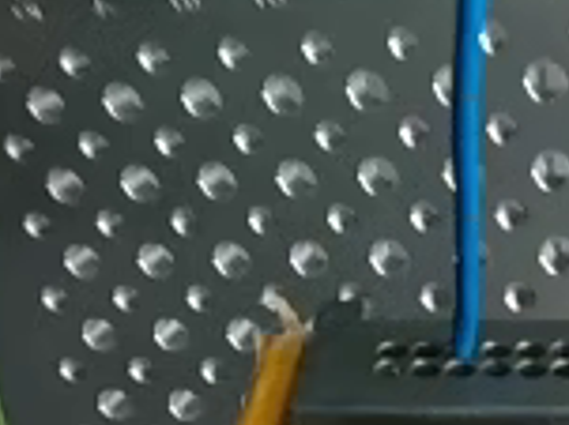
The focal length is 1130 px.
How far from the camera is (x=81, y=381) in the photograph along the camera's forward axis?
0.307 meters

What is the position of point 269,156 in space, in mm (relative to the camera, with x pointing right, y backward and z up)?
(-3, -263, 13)

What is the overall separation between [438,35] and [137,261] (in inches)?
3.81

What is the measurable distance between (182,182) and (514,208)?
0.079m

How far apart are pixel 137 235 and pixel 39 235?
2.7 cm

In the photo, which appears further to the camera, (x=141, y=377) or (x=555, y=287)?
(x=141, y=377)

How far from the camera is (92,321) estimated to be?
29.9cm

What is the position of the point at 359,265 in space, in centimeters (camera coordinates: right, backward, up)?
(1.7, -26.4, -1.2)

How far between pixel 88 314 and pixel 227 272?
4.1 centimetres

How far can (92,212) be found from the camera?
28.7 cm

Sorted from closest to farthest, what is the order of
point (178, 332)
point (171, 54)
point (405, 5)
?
point (405, 5)
point (171, 54)
point (178, 332)

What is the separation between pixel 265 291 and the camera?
27.6 centimetres

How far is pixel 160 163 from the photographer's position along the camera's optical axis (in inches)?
10.82

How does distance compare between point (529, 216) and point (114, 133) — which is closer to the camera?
point (529, 216)

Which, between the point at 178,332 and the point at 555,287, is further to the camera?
the point at 178,332

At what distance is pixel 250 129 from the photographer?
264 mm

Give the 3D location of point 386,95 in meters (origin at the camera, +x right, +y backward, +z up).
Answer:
(0.022, -0.247, 0.026)

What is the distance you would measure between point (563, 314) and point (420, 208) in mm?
40

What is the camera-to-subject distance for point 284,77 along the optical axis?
0.255 m

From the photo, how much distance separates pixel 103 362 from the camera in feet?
0.989

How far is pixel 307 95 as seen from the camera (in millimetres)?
255

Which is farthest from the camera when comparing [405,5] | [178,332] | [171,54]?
[178,332]

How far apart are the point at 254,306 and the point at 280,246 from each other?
18 mm
